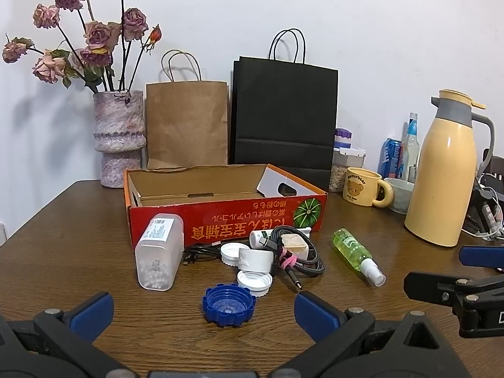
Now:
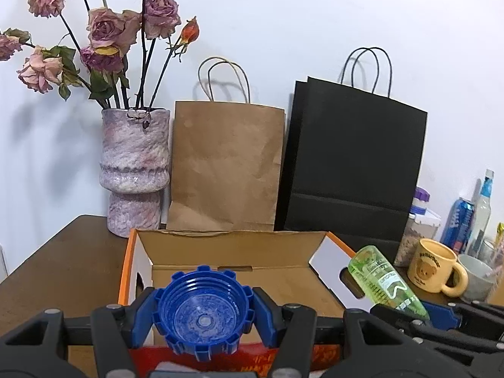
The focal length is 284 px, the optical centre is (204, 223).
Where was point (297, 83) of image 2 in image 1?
[235, 62]
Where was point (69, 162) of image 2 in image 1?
[65, 141]
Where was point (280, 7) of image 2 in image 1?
[220, 7]
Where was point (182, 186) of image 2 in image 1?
[156, 146]
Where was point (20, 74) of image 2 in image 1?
[36, 70]
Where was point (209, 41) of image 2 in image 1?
[168, 40]
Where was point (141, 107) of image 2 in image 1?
[123, 89]
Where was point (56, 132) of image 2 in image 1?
[52, 118]
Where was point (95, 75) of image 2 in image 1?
[87, 69]
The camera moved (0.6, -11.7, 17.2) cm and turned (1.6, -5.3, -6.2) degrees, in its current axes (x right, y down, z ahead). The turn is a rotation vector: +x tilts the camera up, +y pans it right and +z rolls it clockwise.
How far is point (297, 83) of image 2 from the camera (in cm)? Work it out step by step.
Match in image 1: (235, 62)
Lens distortion: too large to triangulate
Estimated depth ≈ 47.0 cm
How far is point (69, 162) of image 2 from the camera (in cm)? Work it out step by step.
Match in image 1: (65, 141)
Lens distortion: too large to triangulate
Estimated depth ≈ 60.6 cm
